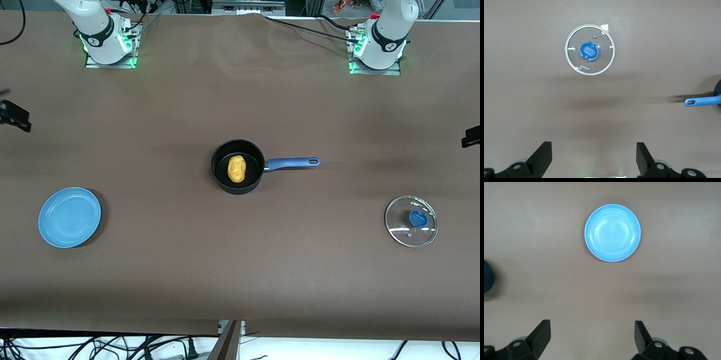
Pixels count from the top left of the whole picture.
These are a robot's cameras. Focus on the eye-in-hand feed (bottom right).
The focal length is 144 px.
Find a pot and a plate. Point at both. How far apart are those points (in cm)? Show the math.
Pot: pixel (488, 276), depth ≈ 53.6 cm
Plate: pixel (612, 232), depth ≈ 52.6 cm
Gap across the image ≈ 49.2 cm
Depth gap = 53.6 - 52.6 = 1.0 cm
Straight-line distance = sqrt(gap across the image^2 + depth gap^2) = sqrt(49.2^2 + 1.0^2) = 49.2 cm
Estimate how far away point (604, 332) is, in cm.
61.2
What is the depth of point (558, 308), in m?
0.590
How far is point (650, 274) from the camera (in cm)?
56.3
